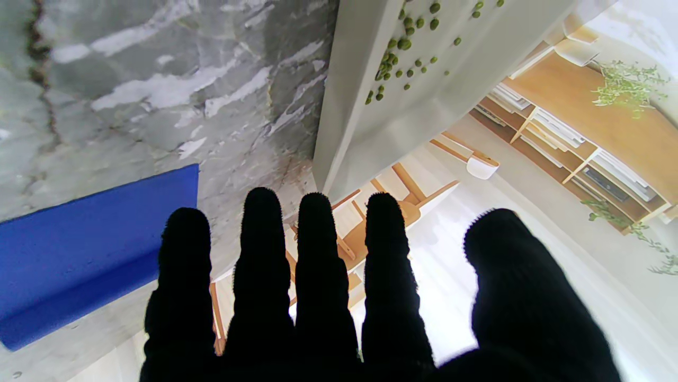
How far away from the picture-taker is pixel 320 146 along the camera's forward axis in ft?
0.729

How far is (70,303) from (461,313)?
0.462m

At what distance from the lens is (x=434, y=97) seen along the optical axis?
338 millimetres

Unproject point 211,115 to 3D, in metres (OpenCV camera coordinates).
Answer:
(-0.057, -0.037, 0.137)

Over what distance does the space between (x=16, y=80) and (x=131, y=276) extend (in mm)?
149

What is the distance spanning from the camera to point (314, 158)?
10.59 inches

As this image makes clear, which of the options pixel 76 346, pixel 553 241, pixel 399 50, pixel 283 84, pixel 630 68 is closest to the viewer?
pixel 283 84

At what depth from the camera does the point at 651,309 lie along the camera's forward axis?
411 mm

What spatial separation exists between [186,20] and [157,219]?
0.127 m

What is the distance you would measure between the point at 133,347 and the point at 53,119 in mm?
518

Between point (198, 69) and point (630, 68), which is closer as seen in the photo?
point (198, 69)

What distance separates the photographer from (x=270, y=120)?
174mm

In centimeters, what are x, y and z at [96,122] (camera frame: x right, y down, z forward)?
(-8.3, -2.5, 10.2)

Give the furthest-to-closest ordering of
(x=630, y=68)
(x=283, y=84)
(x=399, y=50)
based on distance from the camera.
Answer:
(x=630, y=68) > (x=399, y=50) > (x=283, y=84)

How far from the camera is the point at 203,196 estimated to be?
20.4cm

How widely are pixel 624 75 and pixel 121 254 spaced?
2.850 feet

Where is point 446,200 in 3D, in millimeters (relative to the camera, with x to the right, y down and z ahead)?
(206, 13, 518)

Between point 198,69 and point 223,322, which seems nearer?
point 198,69

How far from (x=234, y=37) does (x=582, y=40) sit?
0.840 m

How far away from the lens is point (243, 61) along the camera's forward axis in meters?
0.121

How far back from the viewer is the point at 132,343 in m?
0.466

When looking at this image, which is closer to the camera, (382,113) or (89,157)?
(89,157)

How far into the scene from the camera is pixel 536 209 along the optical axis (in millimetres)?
487
